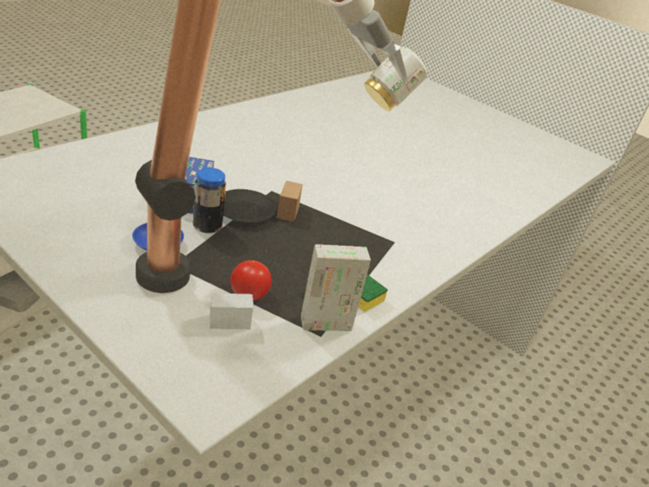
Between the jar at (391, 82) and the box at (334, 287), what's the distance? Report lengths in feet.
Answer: 1.3 feet
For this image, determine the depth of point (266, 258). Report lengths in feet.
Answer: 4.1 feet
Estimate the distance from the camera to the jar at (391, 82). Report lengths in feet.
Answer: 3.8 feet
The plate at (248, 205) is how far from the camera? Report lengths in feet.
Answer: 4.6 feet
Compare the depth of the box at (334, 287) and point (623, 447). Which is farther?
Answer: point (623, 447)
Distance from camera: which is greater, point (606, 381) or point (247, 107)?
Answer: point (606, 381)
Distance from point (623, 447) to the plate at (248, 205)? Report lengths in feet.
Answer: 5.5 feet
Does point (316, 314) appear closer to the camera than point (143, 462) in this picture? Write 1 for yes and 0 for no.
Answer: 1
